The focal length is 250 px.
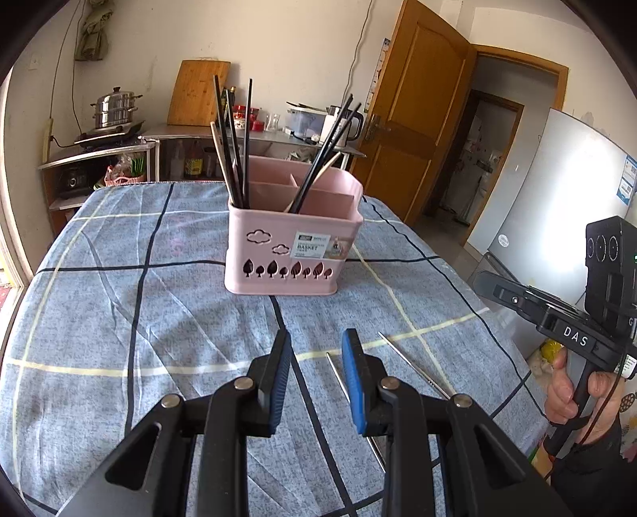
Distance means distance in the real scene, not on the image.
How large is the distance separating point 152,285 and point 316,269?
201 mm

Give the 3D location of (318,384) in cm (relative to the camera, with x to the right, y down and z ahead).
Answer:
(0.3, 10.4, 21.4)

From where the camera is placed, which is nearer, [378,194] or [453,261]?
[378,194]

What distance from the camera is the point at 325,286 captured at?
0.313 m

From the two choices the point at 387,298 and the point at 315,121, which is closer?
the point at 387,298

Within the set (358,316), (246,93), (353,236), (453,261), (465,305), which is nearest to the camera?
(353,236)

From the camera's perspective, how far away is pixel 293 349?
0.786 feet

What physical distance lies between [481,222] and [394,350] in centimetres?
288.2

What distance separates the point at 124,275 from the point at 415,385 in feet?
1.212

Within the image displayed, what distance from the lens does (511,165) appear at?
182.9 centimetres

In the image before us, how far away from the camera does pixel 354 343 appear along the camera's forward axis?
104 millimetres

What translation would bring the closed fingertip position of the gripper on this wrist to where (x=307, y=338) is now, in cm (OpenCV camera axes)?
(-0.8, 3.4, 12.2)

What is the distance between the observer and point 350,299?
31.7cm

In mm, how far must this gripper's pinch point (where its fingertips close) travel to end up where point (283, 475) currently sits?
123

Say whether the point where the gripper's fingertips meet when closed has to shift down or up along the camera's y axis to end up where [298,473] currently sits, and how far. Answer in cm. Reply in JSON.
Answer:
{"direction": "down", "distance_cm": 12.1}

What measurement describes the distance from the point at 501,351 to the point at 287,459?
0.358 metres

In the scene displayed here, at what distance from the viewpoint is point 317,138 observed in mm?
1207

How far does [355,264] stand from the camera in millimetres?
383

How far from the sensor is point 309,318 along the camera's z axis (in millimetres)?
275

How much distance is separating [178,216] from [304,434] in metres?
0.381

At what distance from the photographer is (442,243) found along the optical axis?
246.8 centimetres

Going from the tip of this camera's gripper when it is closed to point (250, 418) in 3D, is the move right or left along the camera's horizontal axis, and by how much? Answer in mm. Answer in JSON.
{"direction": "left", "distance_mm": 20}

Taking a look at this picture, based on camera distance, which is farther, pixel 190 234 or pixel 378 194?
pixel 378 194

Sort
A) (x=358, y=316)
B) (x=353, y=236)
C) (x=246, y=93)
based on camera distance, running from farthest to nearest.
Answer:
(x=246, y=93)
(x=358, y=316)
(x=353, y=236)

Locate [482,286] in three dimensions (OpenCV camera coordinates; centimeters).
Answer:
(13.2, 1.0, 16.0)

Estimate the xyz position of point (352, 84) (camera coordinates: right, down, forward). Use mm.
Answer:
(259, -1320, 1320)
